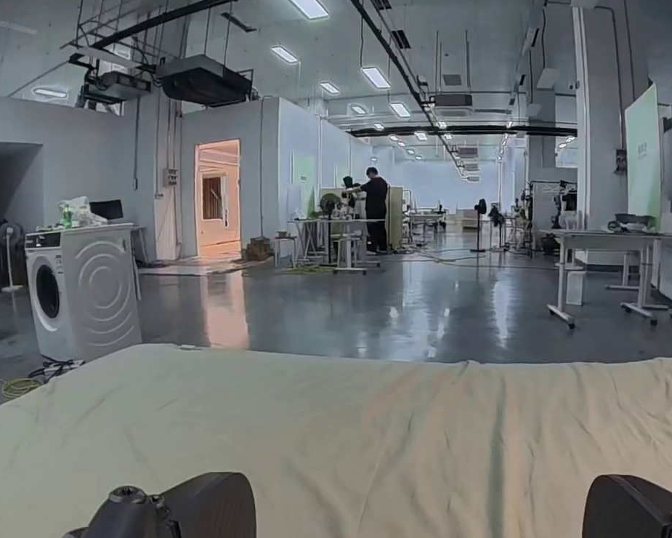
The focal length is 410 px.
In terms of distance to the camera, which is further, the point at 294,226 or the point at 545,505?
the point at 294,226

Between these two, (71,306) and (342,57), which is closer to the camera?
(71,306)

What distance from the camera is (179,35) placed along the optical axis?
6.571 m

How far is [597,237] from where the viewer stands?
2.719 metres

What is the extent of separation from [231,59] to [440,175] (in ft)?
14.851

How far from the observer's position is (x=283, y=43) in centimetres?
709.0

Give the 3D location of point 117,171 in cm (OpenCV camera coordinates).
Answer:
(-417.4, -181.5, 713.0)

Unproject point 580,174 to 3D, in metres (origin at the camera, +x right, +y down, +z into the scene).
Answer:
(3.543, -1.458, 5.289)

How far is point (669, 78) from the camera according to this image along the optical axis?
16.968 feet

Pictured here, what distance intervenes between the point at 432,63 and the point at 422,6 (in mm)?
1318

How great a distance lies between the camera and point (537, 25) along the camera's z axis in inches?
223.18

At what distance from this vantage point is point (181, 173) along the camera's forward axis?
25.187 feet

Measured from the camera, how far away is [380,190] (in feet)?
22.297

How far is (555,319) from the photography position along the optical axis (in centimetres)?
298.6

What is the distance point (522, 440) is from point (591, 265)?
18.226ft

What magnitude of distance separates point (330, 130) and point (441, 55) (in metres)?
2.623

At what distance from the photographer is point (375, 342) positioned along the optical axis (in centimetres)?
283.0

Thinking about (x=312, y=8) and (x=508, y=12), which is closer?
(x=312, y=8)

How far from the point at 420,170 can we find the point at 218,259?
392.3 centimetres

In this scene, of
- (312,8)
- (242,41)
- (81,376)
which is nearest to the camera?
(81,376)

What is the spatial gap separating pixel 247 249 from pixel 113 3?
5127 mm

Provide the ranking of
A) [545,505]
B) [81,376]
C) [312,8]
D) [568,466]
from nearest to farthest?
[545,505] → [568,466] → [81,376] → [312,8]

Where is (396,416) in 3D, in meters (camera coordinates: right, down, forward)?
(0.105, 0.271, 0.726)
